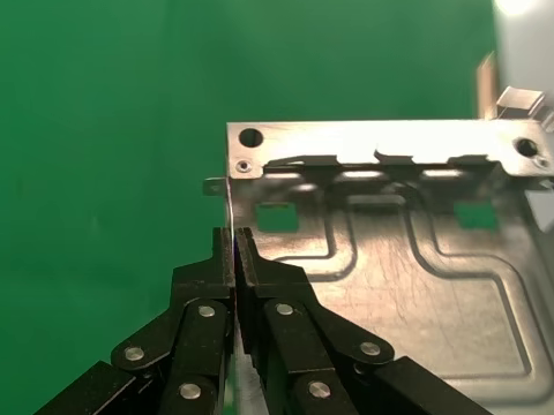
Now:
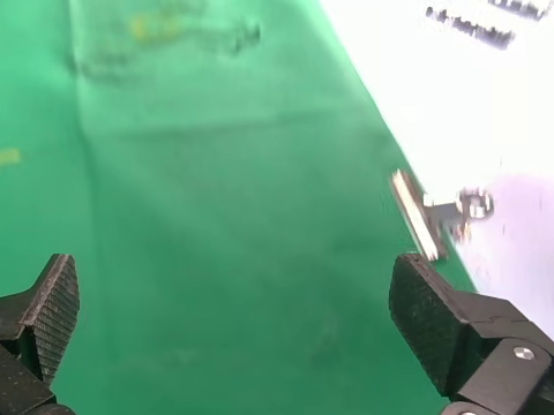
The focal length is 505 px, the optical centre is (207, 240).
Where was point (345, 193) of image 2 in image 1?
[428, 64]
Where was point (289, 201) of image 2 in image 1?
[368, 56]
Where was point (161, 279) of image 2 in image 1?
[220, 101]
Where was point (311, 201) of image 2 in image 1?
[390, 62]
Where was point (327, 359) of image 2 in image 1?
hidden
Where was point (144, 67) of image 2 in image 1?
out of view
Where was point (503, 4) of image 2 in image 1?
out of view
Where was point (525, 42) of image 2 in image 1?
out of view
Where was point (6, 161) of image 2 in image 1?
out of view
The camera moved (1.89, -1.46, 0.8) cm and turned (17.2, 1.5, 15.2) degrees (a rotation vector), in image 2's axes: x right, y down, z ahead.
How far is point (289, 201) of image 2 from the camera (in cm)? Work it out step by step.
In image 1: (368, 56)
Lens distortion: small
Corrected for the turn = (368, 56) rotated by (-17.2, -1.5, -15.2) degrees = (313, 183)
Disparity in x = 313 − 289 = 24 px
Pixels from centre = 313 − 207 = 106 px
Depth = (focal length × move right − pixels from centre × move ahead) ÷ disparity = (505 × 1.89 − 106 × 0.8) ÷ 24 = (954.45 − 84.8) ÷ 24 = 869.65 ÷ 24 = 36.2 cm
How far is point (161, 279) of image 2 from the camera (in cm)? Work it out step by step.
In image 1: (220, 101)
Lens distortion: small
Corrected for the turn = (220, 101) rotated by (-17.2, -1.5, -15.2) degrees = (191, 257)
Disparity in x = 191 − 161 = 30 px
Pixels from centre = 191 − 207 = -16 px
Depth = (focal length × move right − pixels from centre × move ahead) ÷ disparity = (505 × 1.89 − (-16) × 0.8) ÷ 30 = (954.45 − (-12.8)) ÷ 30 = 967.25 ÷ 30 = 32.2 cm
